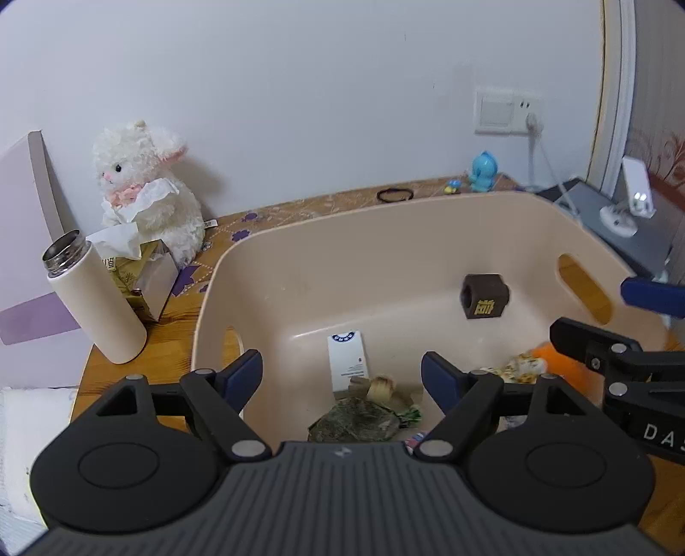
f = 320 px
Query: Suppose the lens is sharp at the distance of the white plush lamb at pixel x=146, y=192. Is the dark green packet at pixel x=355, y=424 blurry from being behind the focus or in front of the focus?
Result: In front of the focus.
Query: If the robot turns its camera a little to the right, does the blue figurine at pixel x=482, y=170 move toward the middle of the view?
Result: Yes.
Query: Which direction of camera yaw, right or left, would take the cream thermos at pixel x=92, y=299 farther from the middle of the image?
Result: Right.
Query: Reading the image from its right edge, does the hair clip at pixel x=381, y=387 come later than the cream thermos at pixel x=92, y=299?
Result: No.
Query: Suppose another picture is butted against this photo's left edge. Is the white plush lamb at pixel x=146, y=192 nearer that shared border than the opposite edge?
Result: Yes.
